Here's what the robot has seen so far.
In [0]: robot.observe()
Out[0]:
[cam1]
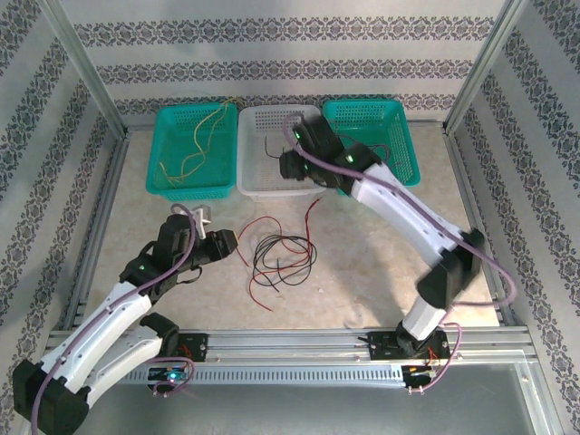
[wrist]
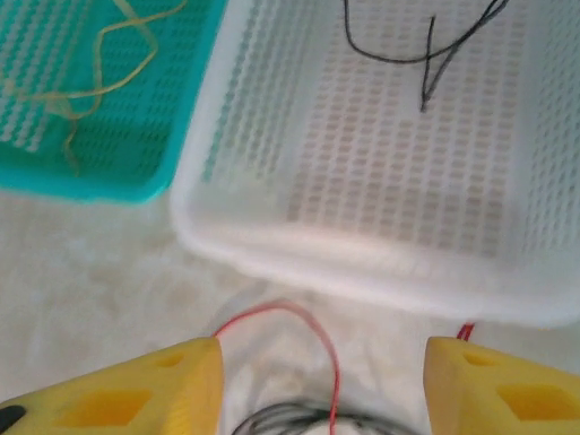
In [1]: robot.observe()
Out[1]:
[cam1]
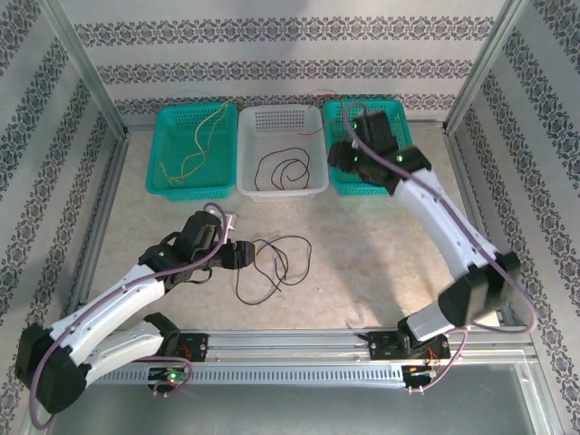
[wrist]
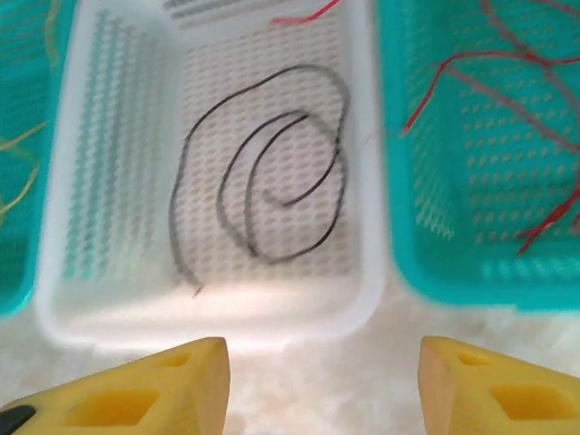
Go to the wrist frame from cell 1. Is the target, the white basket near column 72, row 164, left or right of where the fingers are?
left

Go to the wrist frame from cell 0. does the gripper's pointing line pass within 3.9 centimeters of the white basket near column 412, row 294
no

